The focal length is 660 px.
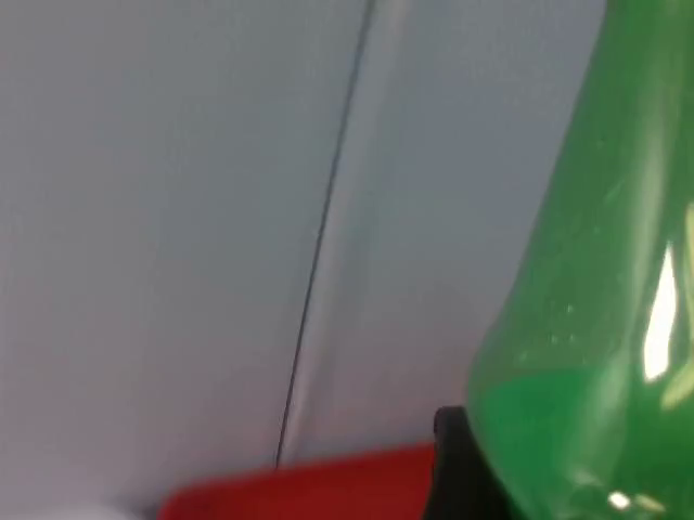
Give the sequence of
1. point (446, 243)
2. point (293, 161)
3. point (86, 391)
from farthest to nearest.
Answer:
point (446, 243)
point (86, 391)
point (293, 161)

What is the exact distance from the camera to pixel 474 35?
0.381m

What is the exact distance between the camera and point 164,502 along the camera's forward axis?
44.9 cm

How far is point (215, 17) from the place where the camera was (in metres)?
0.339

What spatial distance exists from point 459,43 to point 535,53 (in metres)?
0.053

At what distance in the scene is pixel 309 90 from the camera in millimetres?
376

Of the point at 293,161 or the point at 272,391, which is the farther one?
the point at 272,391

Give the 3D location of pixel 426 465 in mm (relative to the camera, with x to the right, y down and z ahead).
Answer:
(60, 154, 533)

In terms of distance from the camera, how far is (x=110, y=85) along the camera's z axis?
13.20 inches

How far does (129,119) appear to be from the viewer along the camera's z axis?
34.7cm

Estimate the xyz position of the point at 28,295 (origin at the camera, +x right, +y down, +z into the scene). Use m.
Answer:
(-0.178, 0.013, 0.371)

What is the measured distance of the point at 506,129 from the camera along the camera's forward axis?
41.9cm

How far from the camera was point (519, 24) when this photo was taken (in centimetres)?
38.7

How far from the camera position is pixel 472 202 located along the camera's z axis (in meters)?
0.441

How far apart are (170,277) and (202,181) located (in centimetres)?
6.5

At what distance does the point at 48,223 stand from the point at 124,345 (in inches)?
3.63

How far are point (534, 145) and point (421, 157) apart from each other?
7.8cm

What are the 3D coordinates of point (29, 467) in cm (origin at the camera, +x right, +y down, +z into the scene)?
(-21.2, 12.9, 44.2)

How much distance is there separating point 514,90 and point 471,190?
2.63 inches

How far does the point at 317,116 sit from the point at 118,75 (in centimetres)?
10.9

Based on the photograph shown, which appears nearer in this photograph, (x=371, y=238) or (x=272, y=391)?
(x=371, y=238)

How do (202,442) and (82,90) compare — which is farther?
(202,442)

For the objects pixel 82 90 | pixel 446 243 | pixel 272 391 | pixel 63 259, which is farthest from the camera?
pixel 272 391
